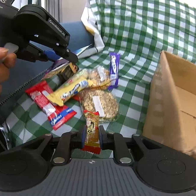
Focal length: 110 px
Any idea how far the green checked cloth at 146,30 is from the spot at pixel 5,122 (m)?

About 0.639m.

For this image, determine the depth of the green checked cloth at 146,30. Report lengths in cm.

Looks like 43.3cm.

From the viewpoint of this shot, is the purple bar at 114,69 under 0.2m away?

No.

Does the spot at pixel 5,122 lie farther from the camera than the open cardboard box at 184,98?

No.

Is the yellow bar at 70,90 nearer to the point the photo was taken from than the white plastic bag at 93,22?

Yes.

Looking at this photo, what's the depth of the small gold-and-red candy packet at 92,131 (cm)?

Its depth is about 11.6cm.

